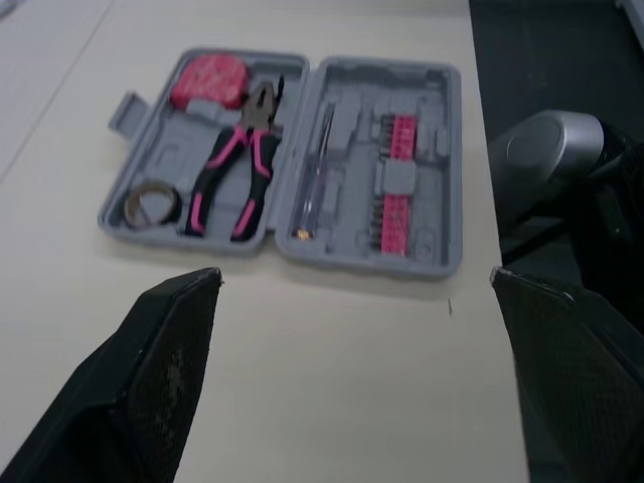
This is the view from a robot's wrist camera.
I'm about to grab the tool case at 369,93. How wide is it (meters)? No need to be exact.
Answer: 0.25 meters.
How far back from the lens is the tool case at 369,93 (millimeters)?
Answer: 342 millimeters.
